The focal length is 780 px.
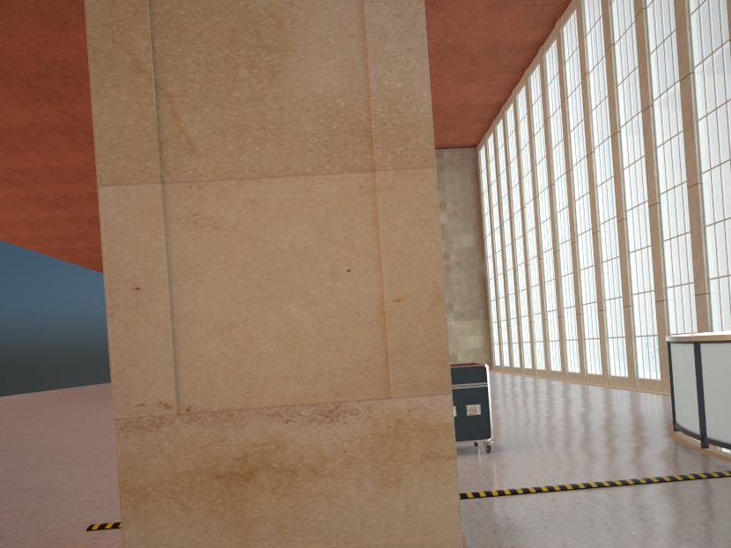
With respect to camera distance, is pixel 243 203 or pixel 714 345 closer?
pixel 243 203

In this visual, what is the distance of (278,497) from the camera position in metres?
6.86

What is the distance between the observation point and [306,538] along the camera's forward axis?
683 cm

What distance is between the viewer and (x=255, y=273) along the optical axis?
7092 millimetres

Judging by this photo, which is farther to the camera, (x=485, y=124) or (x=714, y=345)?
(x=485, y=124)

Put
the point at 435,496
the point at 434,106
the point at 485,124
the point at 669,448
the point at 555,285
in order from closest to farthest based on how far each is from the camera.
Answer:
the point at 435,496, the point at 669,448, the point at 555,285, the point at 434,106, the point at 485,124

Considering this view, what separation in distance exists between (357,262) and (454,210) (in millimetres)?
55574

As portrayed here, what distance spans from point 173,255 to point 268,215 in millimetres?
921

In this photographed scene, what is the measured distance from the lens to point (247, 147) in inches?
284

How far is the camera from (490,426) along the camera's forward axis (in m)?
13.1

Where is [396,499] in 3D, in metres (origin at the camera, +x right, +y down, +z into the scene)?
(0.28, 2.03, 6.89)

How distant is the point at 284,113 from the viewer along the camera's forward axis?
7.24m

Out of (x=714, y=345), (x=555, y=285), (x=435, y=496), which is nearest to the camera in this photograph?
(x=435, y=496)

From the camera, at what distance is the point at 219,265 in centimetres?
709

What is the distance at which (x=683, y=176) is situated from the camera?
26079 mm

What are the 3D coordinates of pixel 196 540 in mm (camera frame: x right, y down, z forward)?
(-1503, 2366, 6809)

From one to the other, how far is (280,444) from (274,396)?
0.44 metres

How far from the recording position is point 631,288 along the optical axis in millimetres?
30924

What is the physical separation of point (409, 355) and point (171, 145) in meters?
2.84

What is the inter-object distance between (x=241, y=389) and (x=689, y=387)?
27.4 ft

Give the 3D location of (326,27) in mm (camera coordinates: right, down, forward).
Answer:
(-350, -2220, 7331)

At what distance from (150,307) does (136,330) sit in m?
0.24
